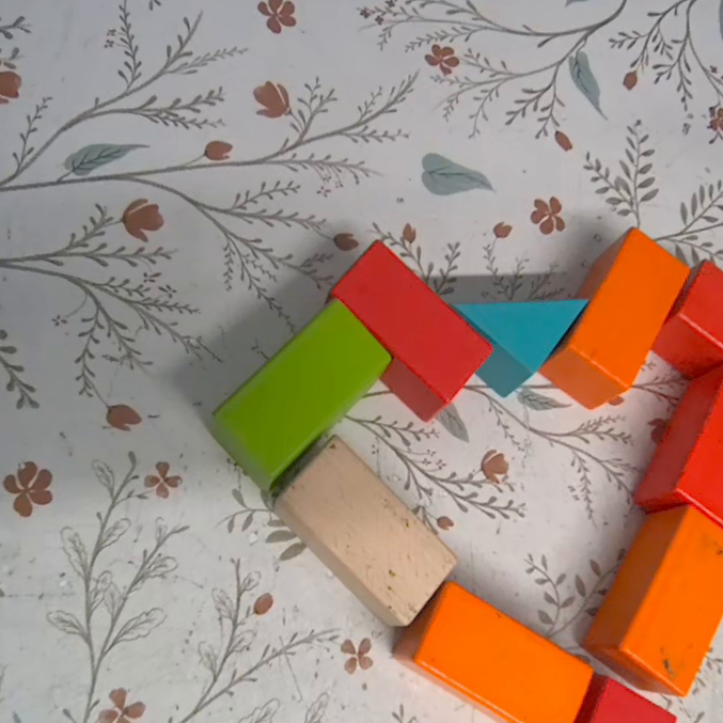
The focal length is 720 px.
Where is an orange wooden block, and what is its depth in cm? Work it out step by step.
Position in the image: (686, 559)
Endpoints: (630, 677), (710, 518)
Size in pixels = sqrt((710 - 630)**2 + (677 - 518)**2) = 178 px
Physical size ~ 6.3 cm
Distance from the camera = focal length * physical size / size in pixels = 720 * 6.3 / 178 = 25.5 cm
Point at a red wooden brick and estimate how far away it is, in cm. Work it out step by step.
Position in the image: (436, 350)
Endpoints: (345, 276), (462, 387)
Size in pixels = sqrt((462 - 345)**2 + (387 - 276)**2) = 161 px
Physical size ~ 5.7 cm
Distance from the camera = focal length * physical size / size in pixels = 720 * 5.7 / 161 = 25.5 cm
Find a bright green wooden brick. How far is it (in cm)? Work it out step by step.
Position in the image: (294, 398)
Endpoints: (233, 458), (366, 329)
Size in pixels = sqrt((366 - 233)**2 + (458 - 329)**2) = 185 px
Physical size ~ 6.3 cm
Distance from the camera = focal length * physical size / size in pixels = 720 * 6.3 / 185 = 24.5 cm
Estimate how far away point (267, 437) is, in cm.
24.1
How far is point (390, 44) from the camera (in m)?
0.316
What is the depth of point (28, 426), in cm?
25.6
